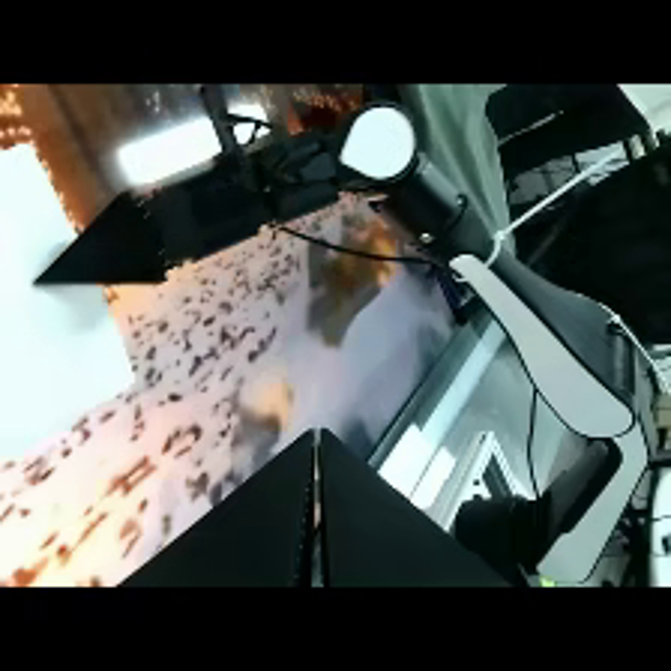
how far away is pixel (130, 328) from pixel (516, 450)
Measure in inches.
About 28.6in, straight-line.
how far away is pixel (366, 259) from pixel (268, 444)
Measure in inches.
About 11.7in, straight-line.
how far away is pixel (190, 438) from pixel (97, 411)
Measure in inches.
About 3.6in, straight-line.
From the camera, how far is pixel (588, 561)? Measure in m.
Somewhere near 0.746m.
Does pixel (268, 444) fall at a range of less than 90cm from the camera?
yes
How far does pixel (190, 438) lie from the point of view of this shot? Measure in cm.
That's 57.7cm.
